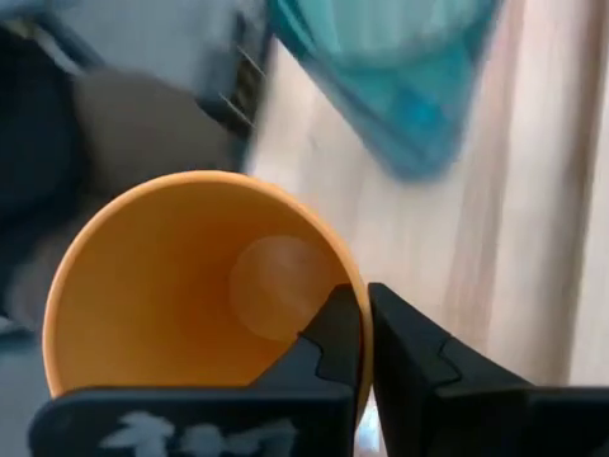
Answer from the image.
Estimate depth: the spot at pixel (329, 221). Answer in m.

0.284 m or so.

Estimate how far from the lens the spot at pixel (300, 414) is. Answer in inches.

Maybe 1.4 in.

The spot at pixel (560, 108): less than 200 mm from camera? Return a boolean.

False

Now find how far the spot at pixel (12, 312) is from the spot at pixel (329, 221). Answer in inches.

Around 21.5 in.

